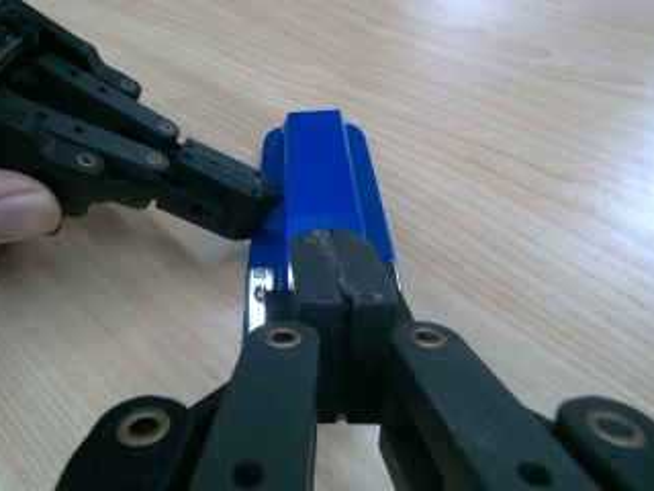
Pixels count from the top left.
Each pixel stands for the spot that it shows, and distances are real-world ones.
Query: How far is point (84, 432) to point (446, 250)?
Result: About 14.8 cm apart.
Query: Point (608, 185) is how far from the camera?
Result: Roughly 20.6 cm.
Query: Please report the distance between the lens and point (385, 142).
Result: Looks like 22.4 cm.
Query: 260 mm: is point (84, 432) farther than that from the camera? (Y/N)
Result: N
